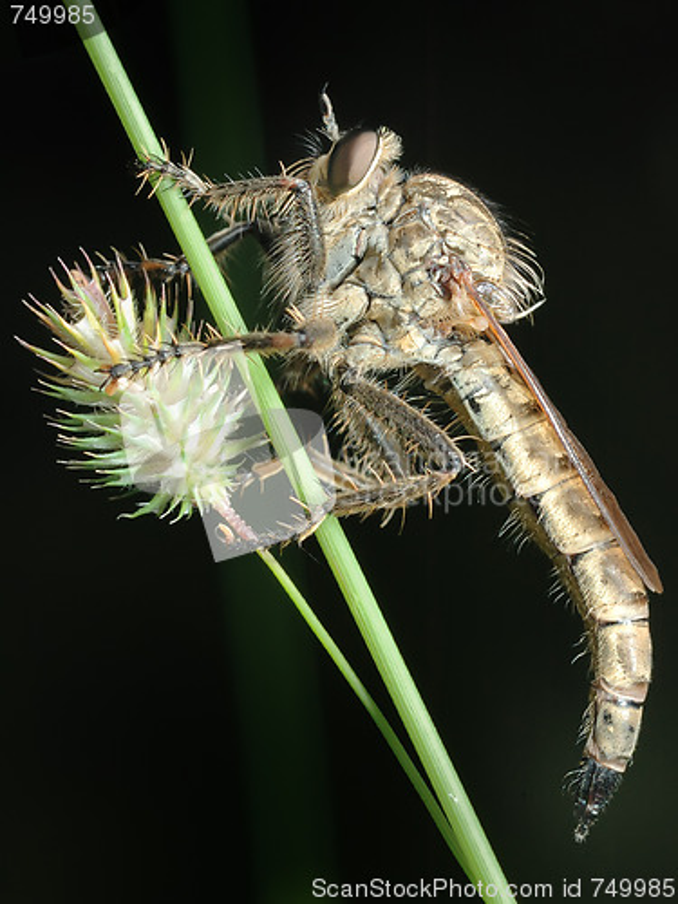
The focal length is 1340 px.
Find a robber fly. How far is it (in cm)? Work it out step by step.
Pixel: (451, 339)
Edge pixels: (293, 165), (635, 745)
Span in pixels = √((635 - 293)² + (745 - 165)²) = 673 px
True span ≈ 2.2 cm
Depth = focal length · true span / span in pixels = 1340 · 2.2 / 673 = 4.4 cm
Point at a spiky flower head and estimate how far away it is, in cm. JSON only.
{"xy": [147, 400], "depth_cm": 3.4}
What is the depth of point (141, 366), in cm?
3.5
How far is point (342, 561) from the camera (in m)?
0.035
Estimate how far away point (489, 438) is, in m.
0.043
